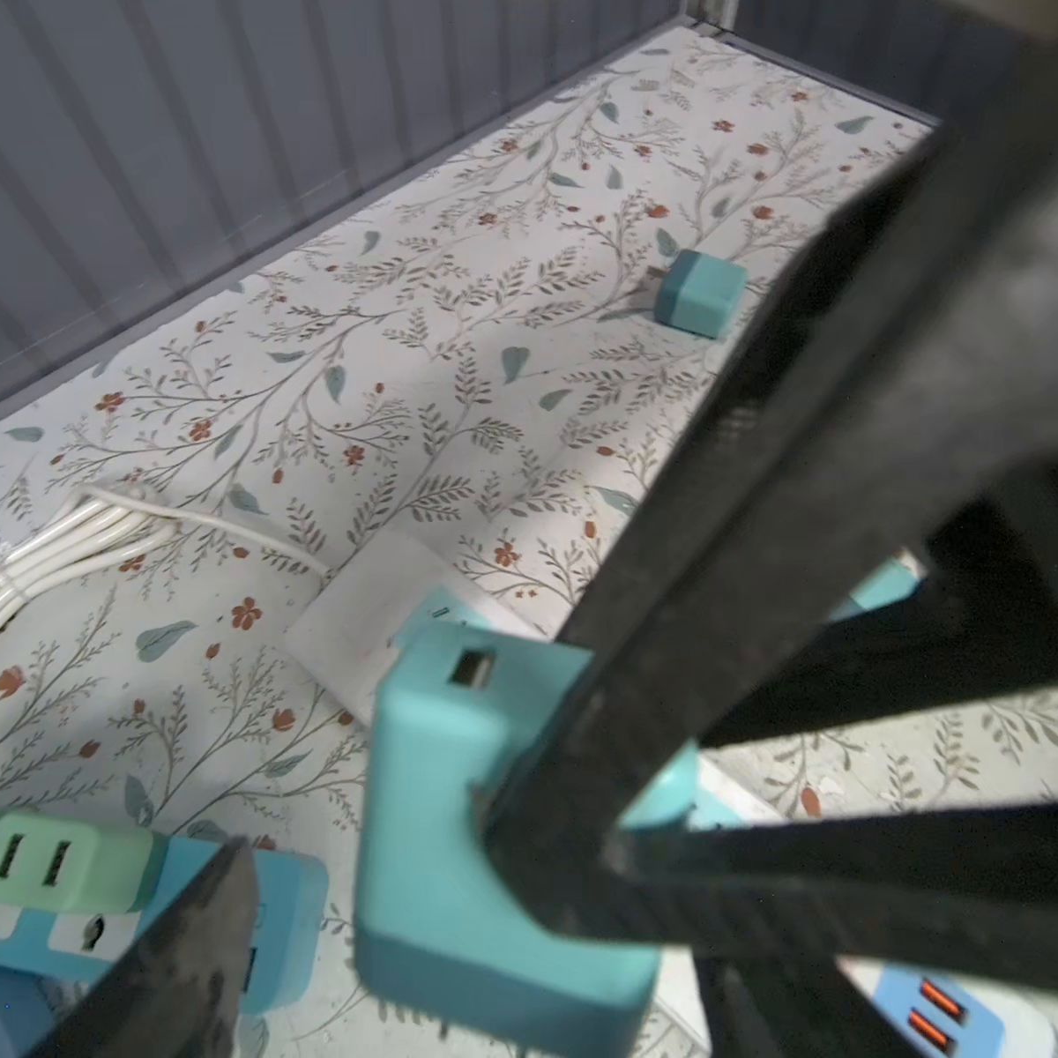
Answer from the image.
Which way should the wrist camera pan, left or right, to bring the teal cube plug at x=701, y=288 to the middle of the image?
Right.
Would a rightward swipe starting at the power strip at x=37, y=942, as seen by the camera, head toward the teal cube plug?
Yes.
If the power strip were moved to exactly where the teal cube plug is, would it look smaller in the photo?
Yes.
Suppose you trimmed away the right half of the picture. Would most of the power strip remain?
Yes.
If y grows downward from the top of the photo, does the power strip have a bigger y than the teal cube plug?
Yes.
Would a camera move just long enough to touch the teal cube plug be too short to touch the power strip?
No.
